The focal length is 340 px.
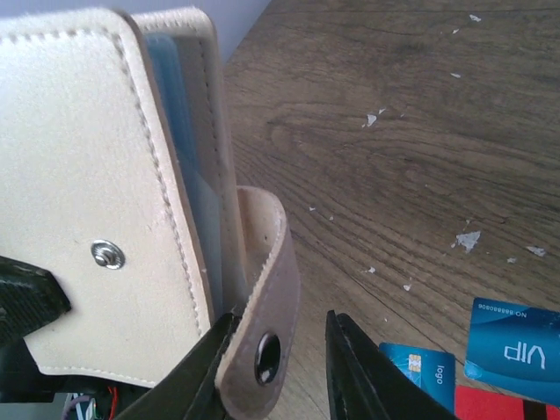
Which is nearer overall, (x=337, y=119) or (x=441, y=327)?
(x=441, y=327)

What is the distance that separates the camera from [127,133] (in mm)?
64

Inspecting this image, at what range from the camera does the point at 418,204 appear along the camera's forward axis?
29.4cm

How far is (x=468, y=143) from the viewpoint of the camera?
291 millimetres

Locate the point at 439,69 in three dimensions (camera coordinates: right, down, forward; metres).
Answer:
(0.159, -0.140, 0.340)

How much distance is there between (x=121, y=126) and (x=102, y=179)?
1.4 cm

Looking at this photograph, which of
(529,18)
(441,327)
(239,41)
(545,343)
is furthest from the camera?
(239,41)

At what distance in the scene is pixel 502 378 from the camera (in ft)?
0.703

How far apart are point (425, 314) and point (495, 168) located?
0.420 feet

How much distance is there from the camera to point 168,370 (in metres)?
0.099

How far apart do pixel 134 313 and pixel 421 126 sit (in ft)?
1.018

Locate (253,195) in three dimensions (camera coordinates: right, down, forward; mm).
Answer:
(-7, -4, 87)

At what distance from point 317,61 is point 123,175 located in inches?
17.28

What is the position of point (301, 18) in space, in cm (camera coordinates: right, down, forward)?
(3.4, -29.4, 52.4)

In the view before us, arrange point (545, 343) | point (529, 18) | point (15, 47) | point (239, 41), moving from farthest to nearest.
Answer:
point (239, 41) → point (529, 18) → point (545, 343) → point (15, 47)

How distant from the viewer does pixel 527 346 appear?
8.42 inches

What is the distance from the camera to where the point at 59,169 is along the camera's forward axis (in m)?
0.072

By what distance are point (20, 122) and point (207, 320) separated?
5.8 cm

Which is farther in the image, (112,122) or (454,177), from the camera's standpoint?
(454,177)

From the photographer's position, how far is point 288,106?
1.481 feet

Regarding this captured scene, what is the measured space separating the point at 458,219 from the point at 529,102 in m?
0.113

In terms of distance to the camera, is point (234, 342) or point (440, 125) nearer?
point (234, 342)

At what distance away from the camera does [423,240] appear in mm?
279
